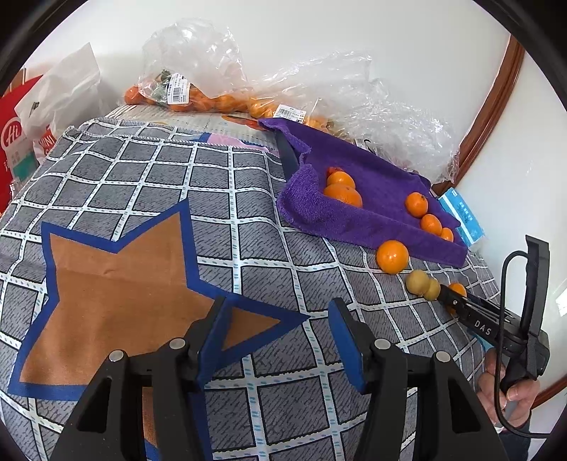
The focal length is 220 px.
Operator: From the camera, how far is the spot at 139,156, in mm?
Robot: 179mm.
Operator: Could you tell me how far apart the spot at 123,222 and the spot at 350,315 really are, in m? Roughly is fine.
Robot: Close to 0.15m.
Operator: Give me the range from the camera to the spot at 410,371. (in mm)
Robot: About 62mm from the camera.
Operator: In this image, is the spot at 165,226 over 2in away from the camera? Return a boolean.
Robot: True
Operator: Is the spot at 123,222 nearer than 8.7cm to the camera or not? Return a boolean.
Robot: False
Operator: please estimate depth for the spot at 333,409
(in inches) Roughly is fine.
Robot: Looks like 4in.
